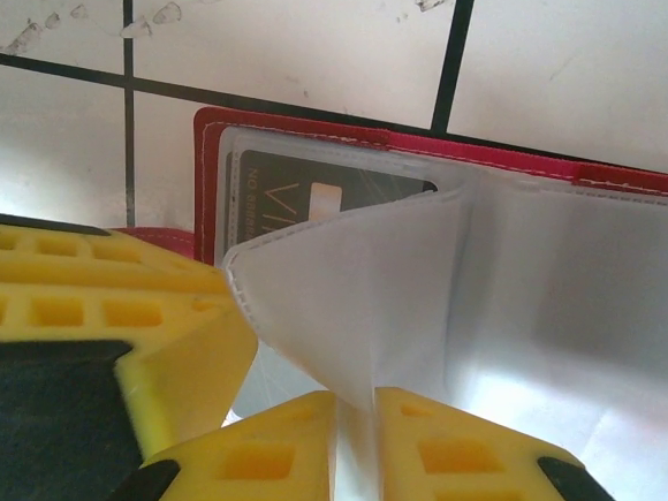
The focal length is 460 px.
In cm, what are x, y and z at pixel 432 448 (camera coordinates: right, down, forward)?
(1.5, 3.0, 6.9)

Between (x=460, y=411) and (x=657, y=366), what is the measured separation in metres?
0.053

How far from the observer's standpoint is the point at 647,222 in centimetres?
9.4

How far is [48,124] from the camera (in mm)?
164

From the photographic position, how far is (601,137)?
3.72 inches

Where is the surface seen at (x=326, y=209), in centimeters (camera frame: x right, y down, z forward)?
(-0.2, -1.1, 11.6)

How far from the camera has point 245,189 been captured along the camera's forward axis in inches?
5.08

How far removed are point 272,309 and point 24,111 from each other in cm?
14.5

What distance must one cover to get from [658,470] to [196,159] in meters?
0.147

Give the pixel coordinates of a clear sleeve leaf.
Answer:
(357,298)

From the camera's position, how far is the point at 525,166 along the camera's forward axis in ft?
0.331

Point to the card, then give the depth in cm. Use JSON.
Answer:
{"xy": [279, 195], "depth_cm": 12.2}

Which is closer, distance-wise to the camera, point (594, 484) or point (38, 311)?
point (594, 484)

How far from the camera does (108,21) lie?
0.141 metres

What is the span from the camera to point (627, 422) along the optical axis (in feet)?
0.338

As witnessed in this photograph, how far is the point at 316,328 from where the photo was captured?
0.286ft

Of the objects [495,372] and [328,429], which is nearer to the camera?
[328,429]

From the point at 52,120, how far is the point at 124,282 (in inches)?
4.06
